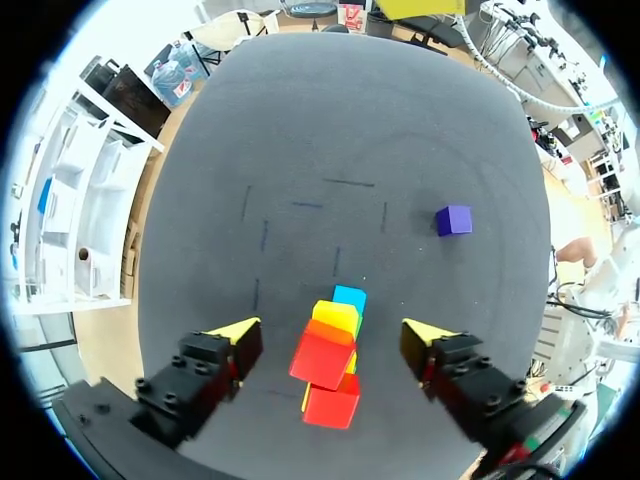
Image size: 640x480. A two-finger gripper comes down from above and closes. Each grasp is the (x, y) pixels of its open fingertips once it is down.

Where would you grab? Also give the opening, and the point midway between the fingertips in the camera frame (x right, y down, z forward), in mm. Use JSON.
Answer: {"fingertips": [[446, 256], [453, 194]], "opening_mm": 77, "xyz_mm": [144, -24, 220]}

